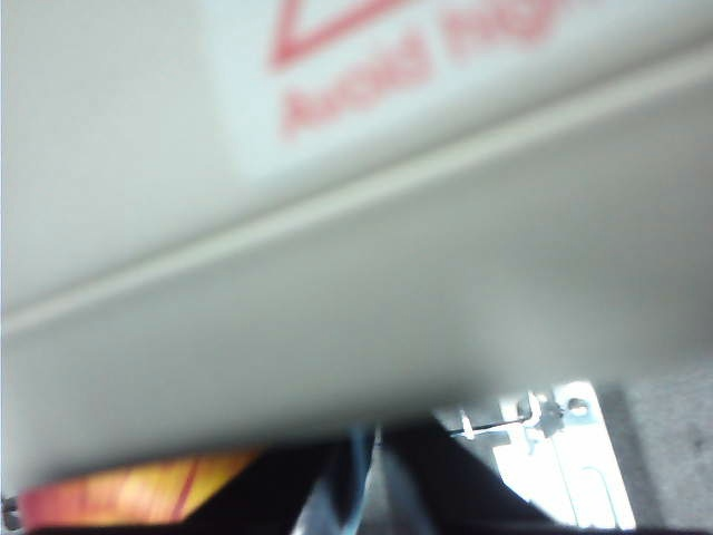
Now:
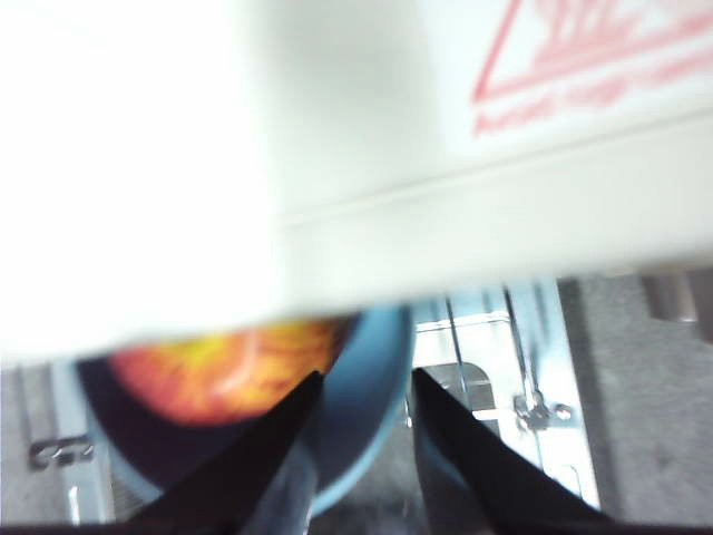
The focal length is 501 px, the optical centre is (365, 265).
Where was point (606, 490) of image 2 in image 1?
[637, 481]
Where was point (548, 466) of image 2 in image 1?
[567, 471]
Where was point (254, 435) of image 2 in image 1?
on the gripper
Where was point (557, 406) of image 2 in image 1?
[570, 401]
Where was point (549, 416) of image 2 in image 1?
[562, 413]
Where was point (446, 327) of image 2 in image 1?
hidden
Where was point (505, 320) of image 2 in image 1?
hidden
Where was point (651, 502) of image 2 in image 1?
[688, 488]
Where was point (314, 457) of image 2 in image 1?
on the gripper
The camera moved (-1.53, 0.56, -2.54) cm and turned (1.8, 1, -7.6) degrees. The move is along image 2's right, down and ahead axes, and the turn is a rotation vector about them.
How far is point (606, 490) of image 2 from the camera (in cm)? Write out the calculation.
Match in image 1: (637, 481)
Lens distortion: small
With the camera's turn undone = (637, 481) rotated by (-1.8, -1, 7.6) degrees = (598, 532)
Disparity in y = 532 - 490 = 42 px
Pixels from centre = 532 - 265 = 267 px
Depth = (focal length * move down - pixels from centre * move ahead) / disparity = (501 * 0.56 - 267 * (-2.54)) / 42 = (280.56 - (-678.18)) / 42 = 958.74 / 42 = 22.8 cm
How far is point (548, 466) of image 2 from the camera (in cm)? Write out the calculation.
Match in image 1: (567, 471)
Lens distortion: small
With the camera's turn undone = (567, 471) rotated by (-1.8, -1, 7.6) degrees = (530, 513)
Disparity in y = 513 - 466 = 47 px
Pixels from centre = 513 - 265 = 248 px
Depth = (focal length * move down - pixels from centre * move ahead) / disparity = (501 * 0.56 - 248 * (-2.54)) / 47 = (280.56 - (-629.92)) / 47 = 910.48 / 47 = 19.4 cm
